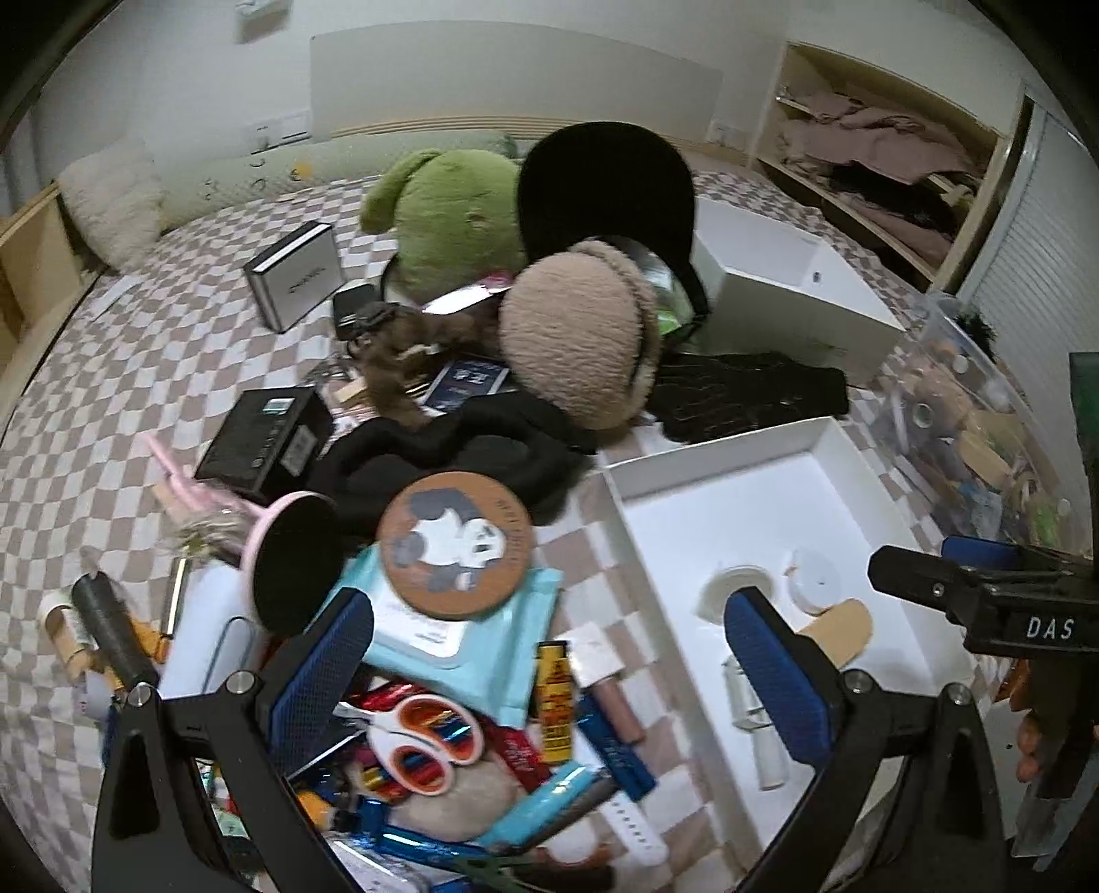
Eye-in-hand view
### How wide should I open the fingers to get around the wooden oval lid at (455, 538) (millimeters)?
Just about 96mm.

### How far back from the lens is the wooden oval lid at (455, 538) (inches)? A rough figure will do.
Its depth is about 10in.

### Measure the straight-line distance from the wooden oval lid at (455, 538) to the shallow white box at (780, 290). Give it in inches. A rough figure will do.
They're about 16in apart.

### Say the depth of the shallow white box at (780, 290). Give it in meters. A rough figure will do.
It's roughly 0.36m from the lens.

